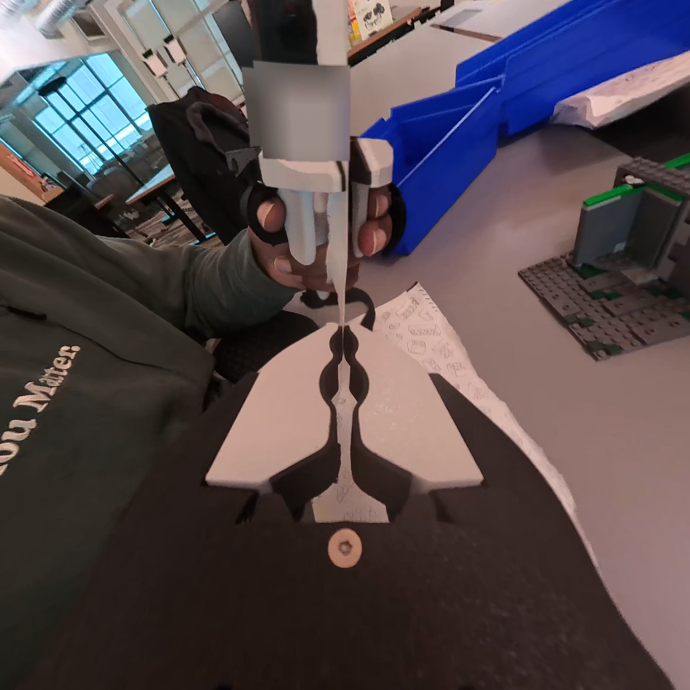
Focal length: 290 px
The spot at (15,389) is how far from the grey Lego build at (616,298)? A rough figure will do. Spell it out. forty-eight centimetres
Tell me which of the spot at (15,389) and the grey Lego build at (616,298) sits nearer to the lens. the spot at (15,389)
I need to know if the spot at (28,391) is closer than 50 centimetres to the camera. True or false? true
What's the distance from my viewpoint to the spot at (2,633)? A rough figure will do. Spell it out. seventeen centimetres
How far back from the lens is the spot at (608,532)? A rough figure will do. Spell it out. seventeen centimetres
